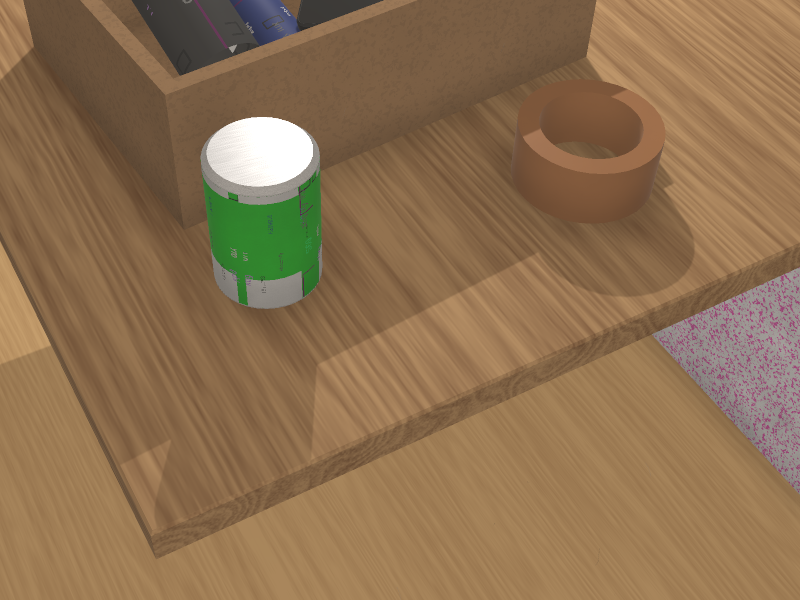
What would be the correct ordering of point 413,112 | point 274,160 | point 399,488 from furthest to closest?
point 399,488
point 413,112
point 274,160

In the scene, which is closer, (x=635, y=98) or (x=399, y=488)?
(x=635, y=98)

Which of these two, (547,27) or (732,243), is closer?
(732,243)

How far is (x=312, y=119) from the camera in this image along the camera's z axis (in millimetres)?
852

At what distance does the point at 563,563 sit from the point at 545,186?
66.9 cm

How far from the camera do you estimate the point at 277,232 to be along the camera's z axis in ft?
2.437

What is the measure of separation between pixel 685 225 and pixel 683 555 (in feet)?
2.152

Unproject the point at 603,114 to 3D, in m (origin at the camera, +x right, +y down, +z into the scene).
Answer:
(0.154, -0.141, 0.902)

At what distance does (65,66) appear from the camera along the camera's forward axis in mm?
929

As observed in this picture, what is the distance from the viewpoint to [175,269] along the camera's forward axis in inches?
32.28

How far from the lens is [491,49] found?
0.921m

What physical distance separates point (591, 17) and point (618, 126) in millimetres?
122

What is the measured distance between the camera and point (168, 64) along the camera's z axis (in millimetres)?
970

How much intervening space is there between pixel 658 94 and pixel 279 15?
0.313 meters

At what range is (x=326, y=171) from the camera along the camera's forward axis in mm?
893

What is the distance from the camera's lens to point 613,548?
1.406 metres

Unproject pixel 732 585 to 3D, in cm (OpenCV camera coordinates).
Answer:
(38.5, 33.1, 137.8)
